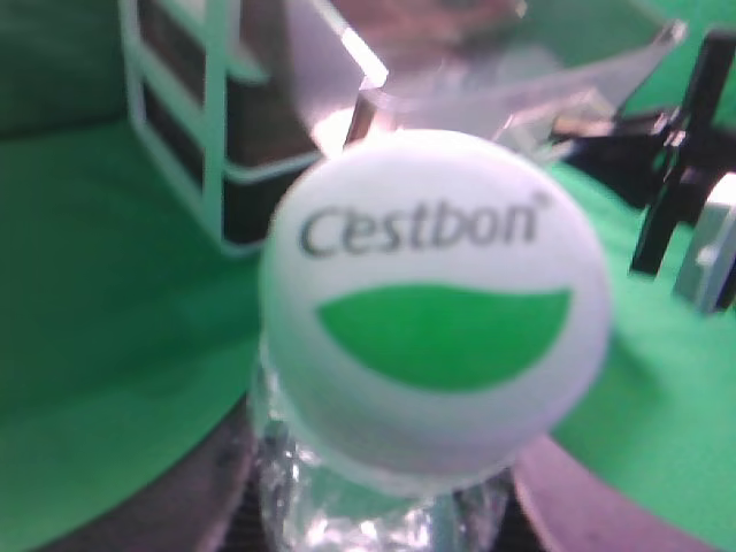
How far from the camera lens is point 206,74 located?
0.444 m

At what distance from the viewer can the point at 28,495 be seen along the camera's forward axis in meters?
0.374

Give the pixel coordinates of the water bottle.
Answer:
[435, 299]

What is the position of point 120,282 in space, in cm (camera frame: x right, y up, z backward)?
(-22.0, -2.2, -50.6)

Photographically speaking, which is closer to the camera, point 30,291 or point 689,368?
point 30,291

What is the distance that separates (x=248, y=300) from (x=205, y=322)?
45 millimetres

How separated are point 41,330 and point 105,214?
0.142 metres

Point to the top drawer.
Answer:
[506,70]

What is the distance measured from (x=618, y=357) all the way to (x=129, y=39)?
0.581m

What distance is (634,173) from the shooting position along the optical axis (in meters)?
0.380

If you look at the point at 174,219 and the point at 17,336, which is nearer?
the point at 17,336

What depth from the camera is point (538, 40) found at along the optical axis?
56.6 centimetres

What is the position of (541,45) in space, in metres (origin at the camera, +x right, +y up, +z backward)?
(0.172, 0.210, -0.565)

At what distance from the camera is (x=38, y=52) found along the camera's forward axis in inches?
22.32

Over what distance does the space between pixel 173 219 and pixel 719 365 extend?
573 mm

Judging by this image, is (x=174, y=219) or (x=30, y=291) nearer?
(x=30, y=291)

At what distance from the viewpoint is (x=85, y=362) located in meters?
0.447

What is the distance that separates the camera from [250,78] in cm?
44.3

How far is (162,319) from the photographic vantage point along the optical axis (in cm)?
48.8
